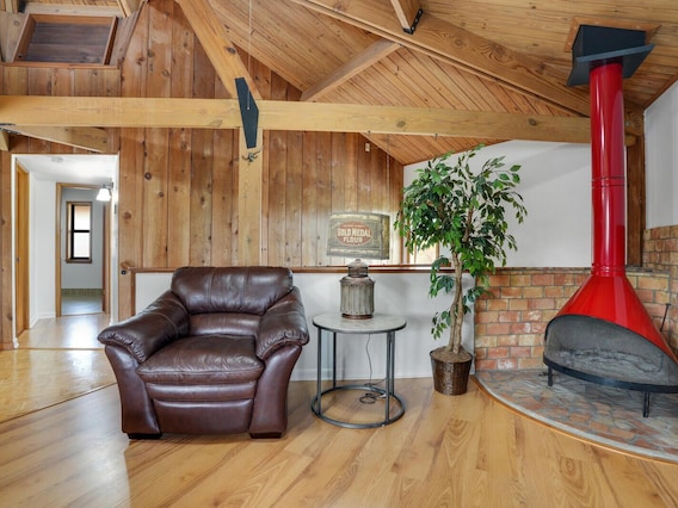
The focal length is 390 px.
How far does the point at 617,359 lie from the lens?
2426 mm

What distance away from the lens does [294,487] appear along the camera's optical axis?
1.74 meters

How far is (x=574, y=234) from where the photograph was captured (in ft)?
11.9

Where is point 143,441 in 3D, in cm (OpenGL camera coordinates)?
(-105, -102, -212)

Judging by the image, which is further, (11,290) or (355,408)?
(11,290)

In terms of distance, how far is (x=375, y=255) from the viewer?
2.43 m

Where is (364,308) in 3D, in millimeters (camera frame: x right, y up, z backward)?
(168, -356, -2586)

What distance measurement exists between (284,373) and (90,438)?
3.75ft

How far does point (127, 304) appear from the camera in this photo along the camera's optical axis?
435 cm

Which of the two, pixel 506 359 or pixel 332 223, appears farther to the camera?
pixel 506 359

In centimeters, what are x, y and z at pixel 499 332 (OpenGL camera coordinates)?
(131, -64, -323)

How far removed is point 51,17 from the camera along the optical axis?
4.23 metres

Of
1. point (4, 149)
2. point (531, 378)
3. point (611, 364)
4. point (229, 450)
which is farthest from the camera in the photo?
point (4, 149)

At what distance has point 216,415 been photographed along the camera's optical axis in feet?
6.87

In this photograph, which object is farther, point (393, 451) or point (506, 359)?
point (506, 359)

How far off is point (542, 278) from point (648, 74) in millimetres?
1618

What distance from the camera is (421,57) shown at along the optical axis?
3.36 m

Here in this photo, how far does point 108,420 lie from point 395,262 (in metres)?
3.92

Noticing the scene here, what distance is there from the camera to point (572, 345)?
2.62 meters

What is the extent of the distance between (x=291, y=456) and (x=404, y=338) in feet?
4.84

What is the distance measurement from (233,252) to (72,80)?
2487 mm

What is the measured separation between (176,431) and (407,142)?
3.94 m

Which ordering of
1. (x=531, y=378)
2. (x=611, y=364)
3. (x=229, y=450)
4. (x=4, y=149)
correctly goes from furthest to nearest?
(x=4, y=149) > (x=531, y=378) > (x=611, y=364) > (x=229, y=450)
